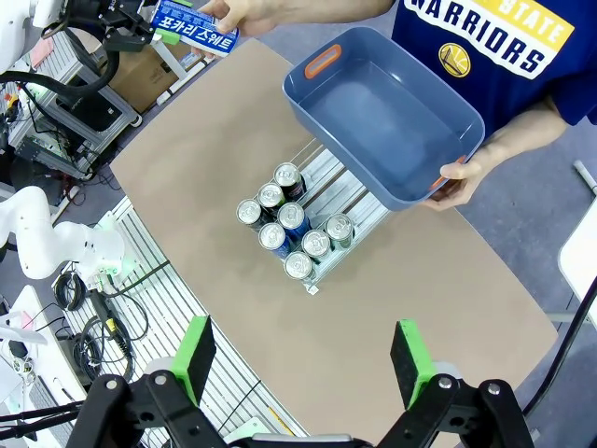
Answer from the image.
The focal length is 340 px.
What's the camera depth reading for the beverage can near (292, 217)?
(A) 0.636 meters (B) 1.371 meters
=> A
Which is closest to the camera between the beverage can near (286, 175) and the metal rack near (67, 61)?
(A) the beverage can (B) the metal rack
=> A
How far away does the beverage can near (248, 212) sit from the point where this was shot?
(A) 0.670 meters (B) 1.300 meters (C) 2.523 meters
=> A
